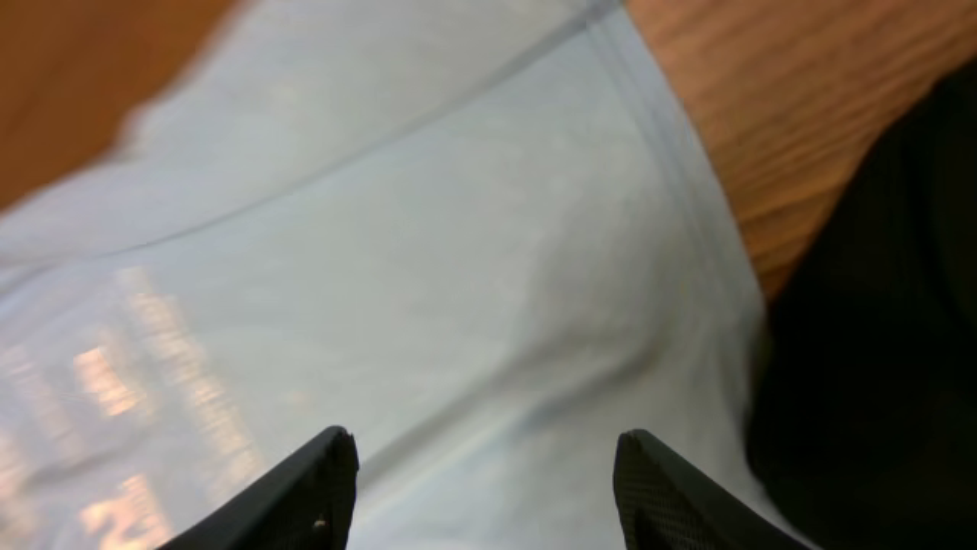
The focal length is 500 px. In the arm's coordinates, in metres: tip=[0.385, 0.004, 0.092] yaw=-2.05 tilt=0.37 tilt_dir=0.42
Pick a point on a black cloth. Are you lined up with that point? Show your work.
Black cloth: at (863, 425)
Going straight down, the gripper lands at: (562, 313)
Offset right in the image ≈ 0.099 m
Offset up in the image ≈ -0.025 m
Image right, in the arm's axes = (cos(yaw), sin(yaw)) = (cos(-2.05), sin(-2.05)) = (-0.461, -0.887)
Image up, in the arm's axes = (-sin(yaw), cos(yaw)) = (0.887, -0.461)
Move = offset right × image right + offset up × image up = 0.099 × (-0.461, -0.887) + (-0.025) × (0.887, -0.461) = (-0.068, -0.076) m
Target = tip + move = (0.385, 0.004) + (-0.068, -0.076) = (0.317, -0.072) m
Length of the move = √((-0.068)² + (-0.076)²) = 0.102 m
Lined up (within 0.02 m)? 0.102 ≥ 0.02, so no
